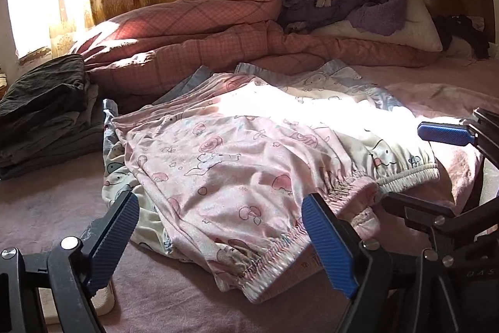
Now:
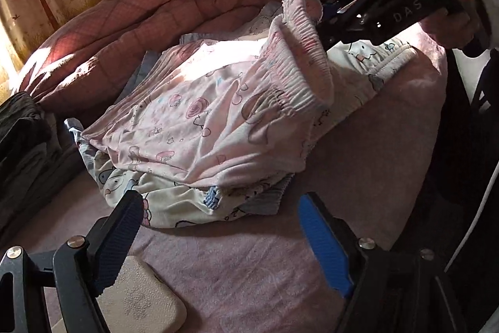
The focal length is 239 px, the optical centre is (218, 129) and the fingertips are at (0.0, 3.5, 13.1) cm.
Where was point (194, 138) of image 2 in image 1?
[189, 173]
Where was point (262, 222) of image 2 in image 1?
[201, 276]
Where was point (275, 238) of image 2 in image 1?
[202, 293]
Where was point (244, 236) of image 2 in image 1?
[183, 277]
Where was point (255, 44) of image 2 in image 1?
[295, 104]
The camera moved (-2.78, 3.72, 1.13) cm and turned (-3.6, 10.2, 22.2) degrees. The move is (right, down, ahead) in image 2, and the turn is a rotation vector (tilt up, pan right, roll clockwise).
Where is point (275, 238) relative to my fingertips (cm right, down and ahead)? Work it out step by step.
Match in image 1: (202, 293)
Lens distortion: too large to triangulate
Estimated depth ≈ 13.2 cm
Right of the camera ≈ 3.5 cm
Down from the camera ≈ 6.6 cm
From the fingertips = (right, down, depth) − fingertips = (3.5, 6.6, 13.2) − (0.0, 3.5, 13.1) = (3.5, 3.1, 0.1) cm
Would closing now pinch that exact spot? no
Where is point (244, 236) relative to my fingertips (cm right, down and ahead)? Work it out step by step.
Match in image 1: (183, 277)
Lens distortion: noticeable, but triangulation still works here
Corrected for the turn = (183, 277) rotated by (3.6, -10.2, -22.2) degrees = (197, 270)
Shift in x = 197 − 244 = -47 px
Pixels from centre = 197 − 218 = -21 px
Depth = (focal length × move right − pixels from centre × move ahead) / shift = (239 × (-2.78) − (-21) × 1.13) / (-47) = (-664.42 − (-23.73)) / (-47) = -640.69 / (-47) = 13.6 cm
Right of the camera ≈ 1.6 cm
Down from the camera ≈ 6.5 cm
From the fingertips = (right, down, depth) − fingertips = (1.6, 6.5, 13.6) − (0.0, 3.5, 13.1) = (1.6, 3.0, 0.5) cm
Would closing now pinch that exact spot? no
